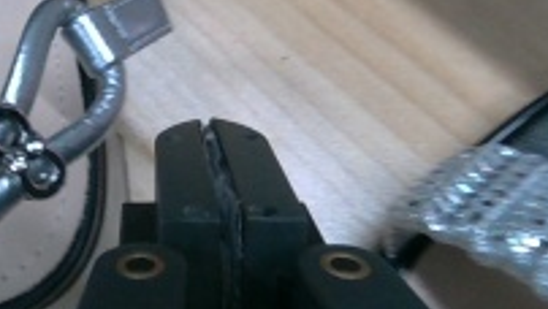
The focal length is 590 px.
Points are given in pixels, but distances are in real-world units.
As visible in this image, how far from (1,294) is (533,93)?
14.9cm

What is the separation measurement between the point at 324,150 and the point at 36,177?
0.100 meters

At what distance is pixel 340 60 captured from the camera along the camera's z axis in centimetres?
17.8

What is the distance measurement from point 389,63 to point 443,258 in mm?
61

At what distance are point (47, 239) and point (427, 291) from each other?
85mm

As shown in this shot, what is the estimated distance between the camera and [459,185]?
0.448 ft

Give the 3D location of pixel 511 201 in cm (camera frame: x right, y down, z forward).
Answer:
(4.6, 0.9, 12.9)

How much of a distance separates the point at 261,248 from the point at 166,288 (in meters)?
0.015

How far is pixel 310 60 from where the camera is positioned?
17.7 cm

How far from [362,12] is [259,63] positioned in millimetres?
35

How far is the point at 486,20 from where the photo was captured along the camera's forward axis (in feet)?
0.611

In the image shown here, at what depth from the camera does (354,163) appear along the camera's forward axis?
0.549 feet

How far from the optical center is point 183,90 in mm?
171

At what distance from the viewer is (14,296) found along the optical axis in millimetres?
95

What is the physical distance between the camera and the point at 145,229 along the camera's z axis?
8.4 cm

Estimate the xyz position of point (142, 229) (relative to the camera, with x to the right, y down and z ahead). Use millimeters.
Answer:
(-19, 11, 84)

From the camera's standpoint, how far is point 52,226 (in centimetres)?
10.4

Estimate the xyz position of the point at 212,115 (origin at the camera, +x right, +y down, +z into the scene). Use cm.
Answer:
(-1.8, -1.1, 16.9)
